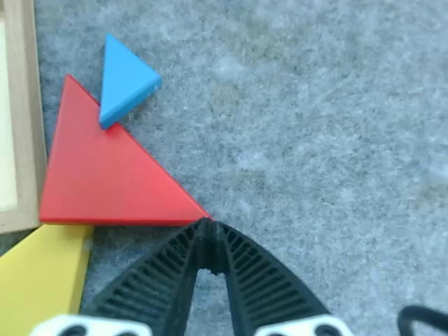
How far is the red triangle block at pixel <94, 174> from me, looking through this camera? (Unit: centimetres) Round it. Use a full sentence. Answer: The distance from the camera to the red triangle block at pixel <94, 174> comes out to 13 cm.
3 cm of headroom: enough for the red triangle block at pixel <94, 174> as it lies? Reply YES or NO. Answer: YES
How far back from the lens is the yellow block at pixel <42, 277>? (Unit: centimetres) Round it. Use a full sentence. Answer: In this image, the depth of the yellow block at pixel <42, 277> is roughly 13 cm.
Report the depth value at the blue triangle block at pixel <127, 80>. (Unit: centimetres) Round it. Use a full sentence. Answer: Along the camera's viewing axis, the blue triangle block at pixel <127, 80> is 14 cm out.
